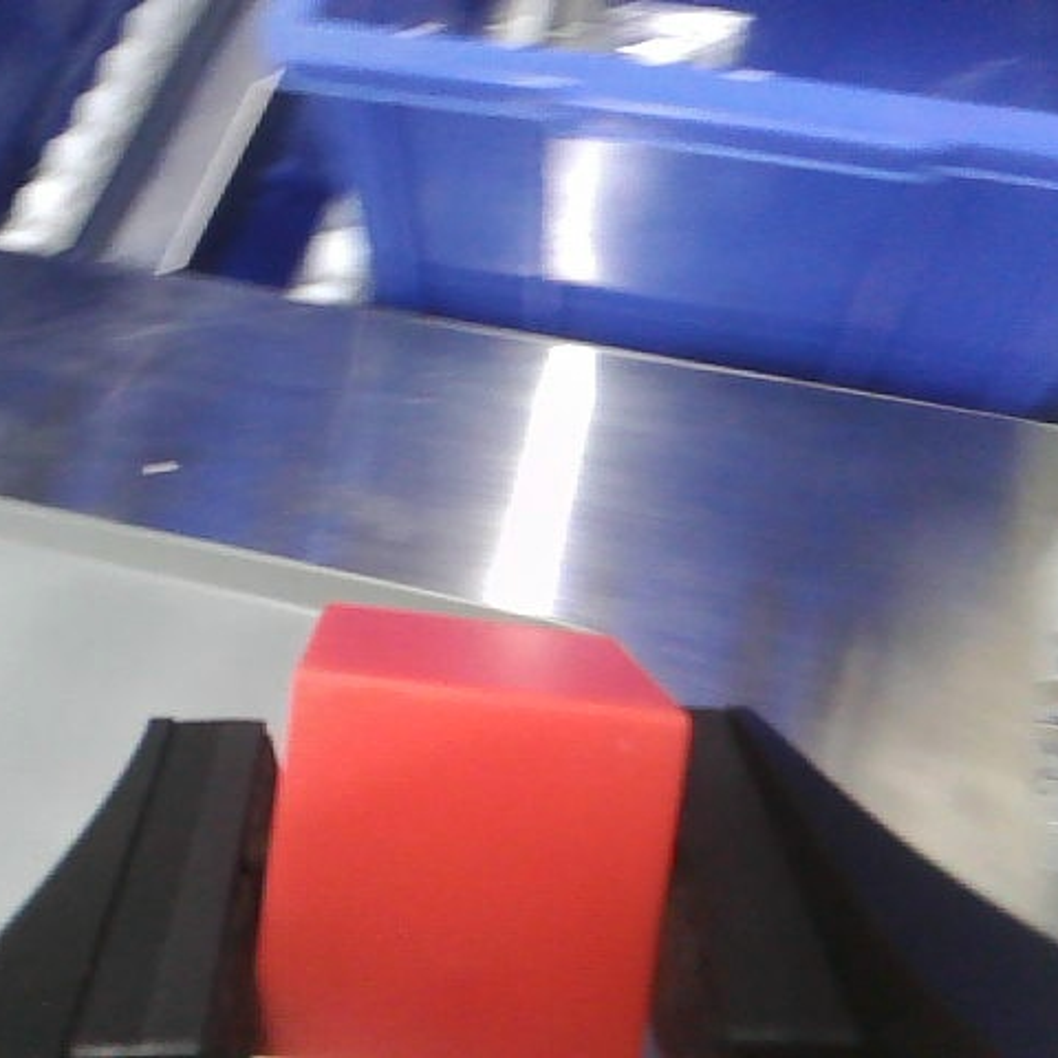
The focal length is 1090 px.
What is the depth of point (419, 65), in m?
0.37
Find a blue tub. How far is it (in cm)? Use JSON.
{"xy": [900, 203], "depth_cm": 36.9}
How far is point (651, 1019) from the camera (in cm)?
9.6
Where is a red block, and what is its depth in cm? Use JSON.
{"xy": [474, 827], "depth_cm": 9.1}
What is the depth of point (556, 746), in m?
0.09
